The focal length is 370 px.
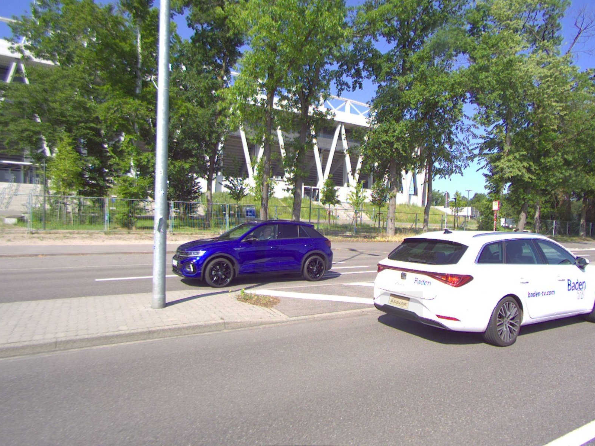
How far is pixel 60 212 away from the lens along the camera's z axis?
28.7 m

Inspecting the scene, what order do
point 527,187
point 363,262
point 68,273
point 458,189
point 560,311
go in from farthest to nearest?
point 458,189, point 527,187, point 68,273, point 560,311, point 363,262

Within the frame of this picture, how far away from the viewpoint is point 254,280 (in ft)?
29.9

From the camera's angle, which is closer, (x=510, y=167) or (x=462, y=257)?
(x=462, y=257)

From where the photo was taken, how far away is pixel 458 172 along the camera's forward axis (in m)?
29.9

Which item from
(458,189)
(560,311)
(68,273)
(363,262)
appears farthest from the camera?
(458,189)

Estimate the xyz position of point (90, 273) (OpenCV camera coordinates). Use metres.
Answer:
(-5.45, 1.28, 9.69)

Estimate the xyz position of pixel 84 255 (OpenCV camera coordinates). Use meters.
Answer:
(-7.62, 1.12, 13.23)

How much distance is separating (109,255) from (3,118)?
2414 cm

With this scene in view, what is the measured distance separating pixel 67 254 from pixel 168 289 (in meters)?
8.48

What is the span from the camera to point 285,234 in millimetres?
9883

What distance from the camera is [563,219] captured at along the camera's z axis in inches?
2061

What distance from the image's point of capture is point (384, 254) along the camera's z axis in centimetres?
420

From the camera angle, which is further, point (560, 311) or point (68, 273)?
point (68, 273)

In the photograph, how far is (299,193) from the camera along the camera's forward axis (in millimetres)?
23880

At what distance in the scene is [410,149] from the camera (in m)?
28.4

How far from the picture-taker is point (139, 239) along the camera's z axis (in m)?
17.8

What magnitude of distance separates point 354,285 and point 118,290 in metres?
5.57

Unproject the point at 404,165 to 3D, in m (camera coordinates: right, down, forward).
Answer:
(7.53, -3.90, 25.63)

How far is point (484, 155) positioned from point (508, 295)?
101 feet

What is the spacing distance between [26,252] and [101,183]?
18.1 metres

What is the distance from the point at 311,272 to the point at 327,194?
2986 cm
